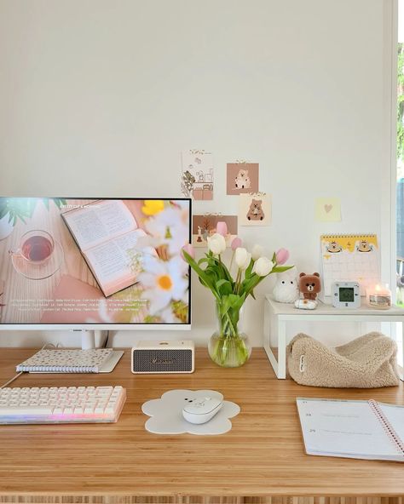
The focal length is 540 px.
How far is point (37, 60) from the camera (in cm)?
151.3
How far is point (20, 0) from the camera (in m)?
1.506
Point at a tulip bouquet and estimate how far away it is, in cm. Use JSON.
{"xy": [232, 290], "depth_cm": 137.8}
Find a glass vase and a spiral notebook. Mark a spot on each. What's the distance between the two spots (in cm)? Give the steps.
Glass vase: at (229, 339), depth ≈ 138.2 cm
Spiral notebook: at (66, 361), depth ≈ 136.7 cm
Offset across the image ≈ 41.6 cm
Depth offset = 138.2 − 136.7 = 1.5 cm
Total distance = √(offset across the image² + depth offset²) = √(41.6² + 1.5²) = 41.6 cm
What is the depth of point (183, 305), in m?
1.394
